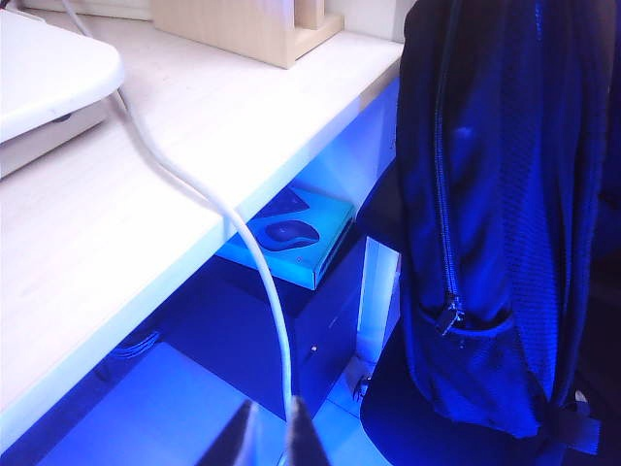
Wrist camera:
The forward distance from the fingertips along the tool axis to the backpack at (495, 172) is 20.1 cm.
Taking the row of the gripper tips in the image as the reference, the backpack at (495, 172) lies above it.
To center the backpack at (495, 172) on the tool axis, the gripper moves 11.9 cm to the right and 2.2 cm down.
